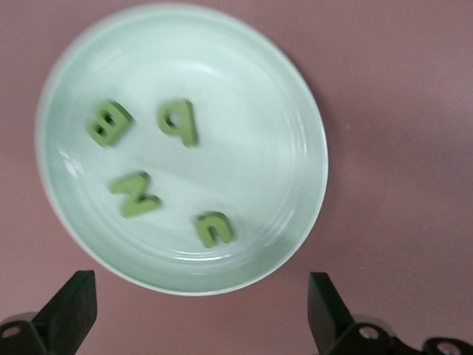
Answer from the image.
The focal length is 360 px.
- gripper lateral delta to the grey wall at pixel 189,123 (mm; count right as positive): Not in this picture.
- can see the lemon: False.
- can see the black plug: False.
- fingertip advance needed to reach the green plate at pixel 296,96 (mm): 66
